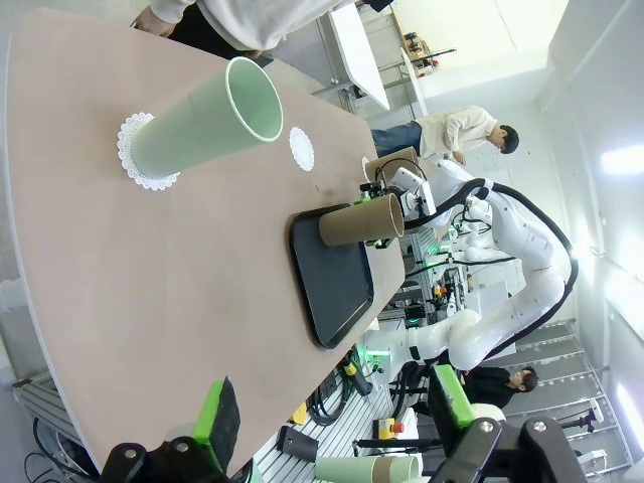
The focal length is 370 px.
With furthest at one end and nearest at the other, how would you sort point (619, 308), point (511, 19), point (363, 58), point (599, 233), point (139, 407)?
point (511, 19) > point (599, 233) > point (619, 308) > point (363, 58) > point (139, 407)

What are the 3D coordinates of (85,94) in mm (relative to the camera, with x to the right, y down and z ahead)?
(-253, -161, 307)

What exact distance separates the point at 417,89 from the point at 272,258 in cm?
362.0

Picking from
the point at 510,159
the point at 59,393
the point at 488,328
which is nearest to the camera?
the point at 59,393

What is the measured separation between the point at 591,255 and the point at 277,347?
15.175 ft

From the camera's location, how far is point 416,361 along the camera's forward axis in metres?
1.161

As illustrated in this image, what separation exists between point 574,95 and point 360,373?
3.948 m

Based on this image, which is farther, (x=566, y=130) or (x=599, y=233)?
(x=566, y=130)

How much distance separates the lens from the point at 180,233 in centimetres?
41.2

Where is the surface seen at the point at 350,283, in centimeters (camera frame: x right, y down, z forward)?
(6.5, 8.8, 83.1)

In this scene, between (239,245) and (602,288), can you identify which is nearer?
(239,245)

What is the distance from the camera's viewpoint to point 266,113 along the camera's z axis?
1.178 ft

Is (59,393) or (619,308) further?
(619,308)

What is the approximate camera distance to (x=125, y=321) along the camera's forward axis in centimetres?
32.1

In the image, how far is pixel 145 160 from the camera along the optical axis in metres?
0.354

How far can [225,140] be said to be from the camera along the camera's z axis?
0.312 meters

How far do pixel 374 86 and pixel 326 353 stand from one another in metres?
1.329

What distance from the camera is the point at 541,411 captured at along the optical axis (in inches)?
132.07

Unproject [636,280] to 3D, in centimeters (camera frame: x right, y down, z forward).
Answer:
(297.0, 33.4, 250.0)

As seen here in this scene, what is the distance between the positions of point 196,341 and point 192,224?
0.143m

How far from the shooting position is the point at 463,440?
0.077 metres

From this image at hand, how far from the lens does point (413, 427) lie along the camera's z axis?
53.01 inches

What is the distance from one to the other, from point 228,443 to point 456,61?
16.449 feet
